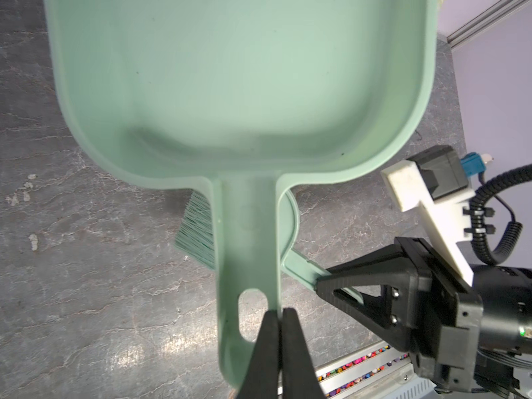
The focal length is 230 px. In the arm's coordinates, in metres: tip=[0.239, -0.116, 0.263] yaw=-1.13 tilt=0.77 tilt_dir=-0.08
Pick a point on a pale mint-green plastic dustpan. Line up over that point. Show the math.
Pale mint-green plastic dustpan: pixel (239, 99)
Spot straight below the gripper: (273, 326)
Gap right in the picture ≈ -0.013 m
Gap up in the picture ≈ 0.102 m
Picture right, in the arm's axes = (cos(yaw), sin(yaw)) = (cos(-1.13), sin(-1.13)) = (0.427, -0.904)
Picture up, in the arm's axes = (-sin(yaw), cos(yaw)) = (0.904, 0.427)
Move = gap right × picture right + gap up × picture up = -0.013 × (0.427, -0.904) + 0.102 × (0.904, 0.427) = (0.087, 0.055) m
Goal = tip + move = (0.239, -0.116) + (0.087, 0.055) = (0.326, -0.061) m
Distance to move = √(0.087² + 0.055²) = 0.103 m
Lined up before moving (within 0.02 m)? 0.103 ≥ 0.02, so no
